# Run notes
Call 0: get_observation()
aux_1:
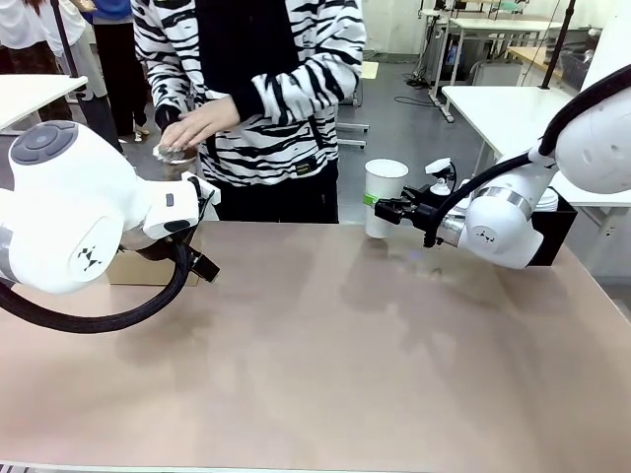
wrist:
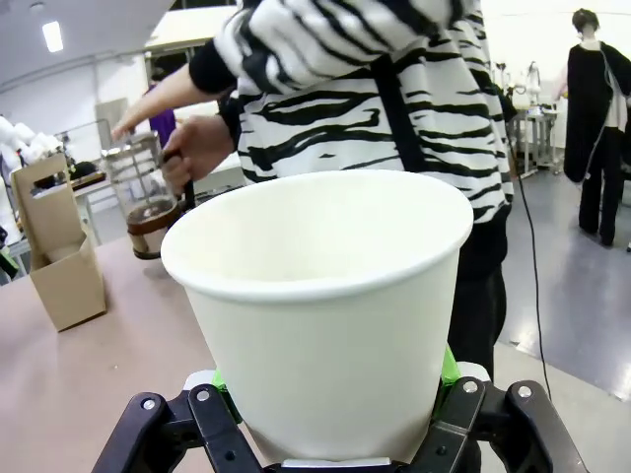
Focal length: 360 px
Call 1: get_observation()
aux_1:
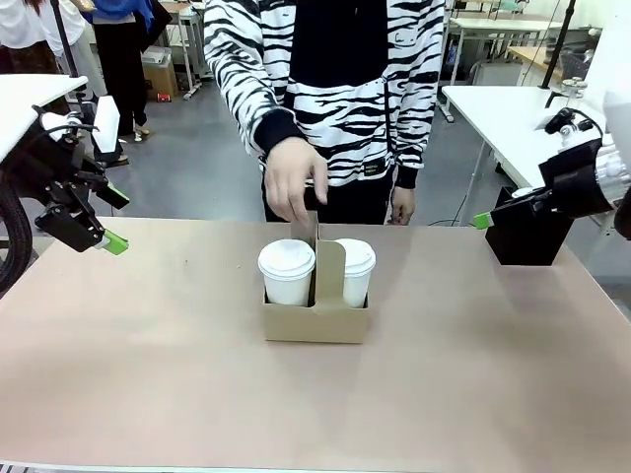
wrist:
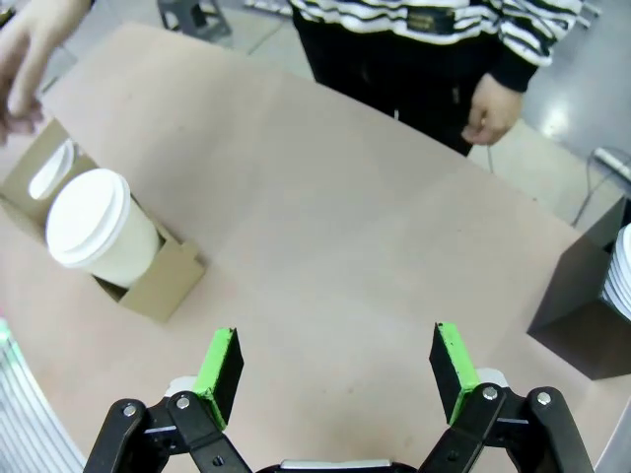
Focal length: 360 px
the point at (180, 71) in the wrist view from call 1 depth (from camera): 56 cm.
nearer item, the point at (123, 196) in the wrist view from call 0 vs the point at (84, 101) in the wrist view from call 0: The point at (123, 196) in the wrist view from call 0.
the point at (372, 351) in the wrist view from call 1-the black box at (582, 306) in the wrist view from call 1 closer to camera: The black box at (582, 306) in the wrist view from call 1.
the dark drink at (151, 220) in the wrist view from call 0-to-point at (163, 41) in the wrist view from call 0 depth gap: 458 cm.
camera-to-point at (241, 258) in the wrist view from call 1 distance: 40 cm.
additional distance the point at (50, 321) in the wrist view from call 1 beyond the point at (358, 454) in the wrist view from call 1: 10 cm.
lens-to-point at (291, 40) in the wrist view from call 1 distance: 199 cm.
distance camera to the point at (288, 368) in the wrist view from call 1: 35 cm.
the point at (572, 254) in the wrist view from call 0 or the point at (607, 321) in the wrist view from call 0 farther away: The point at (572, 254) in the wrist view from call 0.
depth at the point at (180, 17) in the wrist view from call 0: 505 cm.
